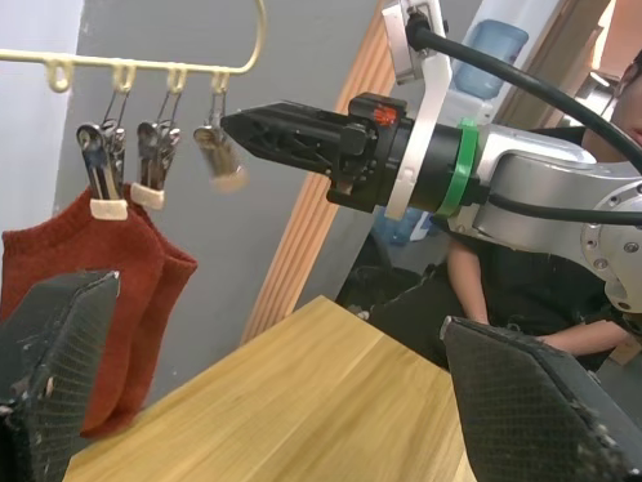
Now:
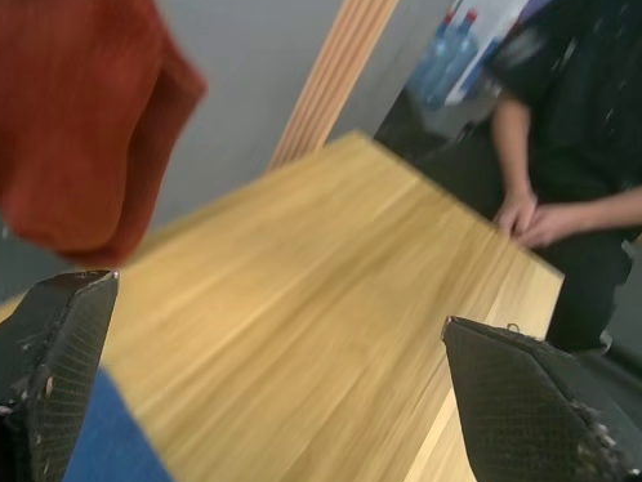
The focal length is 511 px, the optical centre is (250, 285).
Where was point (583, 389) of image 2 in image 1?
on the gripper
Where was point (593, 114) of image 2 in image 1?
[533, 259]
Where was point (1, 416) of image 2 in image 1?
on the gripper
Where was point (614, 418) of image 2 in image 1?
on the gripper
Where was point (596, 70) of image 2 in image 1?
hidden
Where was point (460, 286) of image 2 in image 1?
[430, 440]
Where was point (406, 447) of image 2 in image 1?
out of view
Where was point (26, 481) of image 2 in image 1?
on the gripper
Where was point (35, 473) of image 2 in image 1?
on the gripper
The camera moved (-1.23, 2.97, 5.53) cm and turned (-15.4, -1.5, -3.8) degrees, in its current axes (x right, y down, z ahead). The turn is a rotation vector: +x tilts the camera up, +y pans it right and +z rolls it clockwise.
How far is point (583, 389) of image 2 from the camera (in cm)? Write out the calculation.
Same point in image 1: it moves with the camera, so can't triangulate
Depth ~ 7.2 cm
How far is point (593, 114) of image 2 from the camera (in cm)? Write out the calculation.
Same point in image 1: (533, 259)
Lens distortion: too large to triangulate
Depth ~ 95.5 cm
